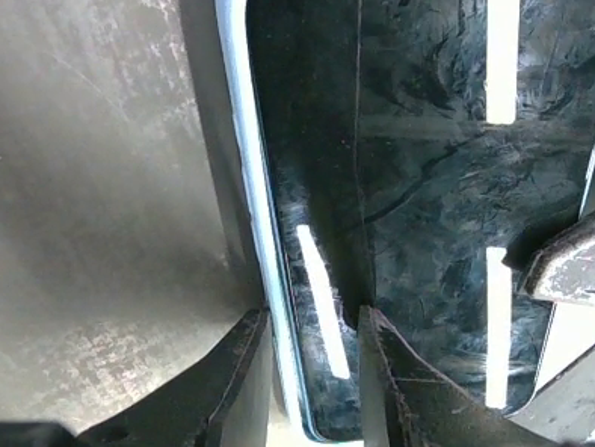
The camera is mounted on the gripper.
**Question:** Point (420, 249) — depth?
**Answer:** Along the camera's viewing axis, point (420, 249) is 14 cm out.

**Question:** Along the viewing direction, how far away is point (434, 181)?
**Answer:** The camera sees point (434, 181) at a depth of 13 cm.

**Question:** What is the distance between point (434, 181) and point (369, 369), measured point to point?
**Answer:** The vector from point (434, 181) to point (369, 369) has a length of 4 cm.

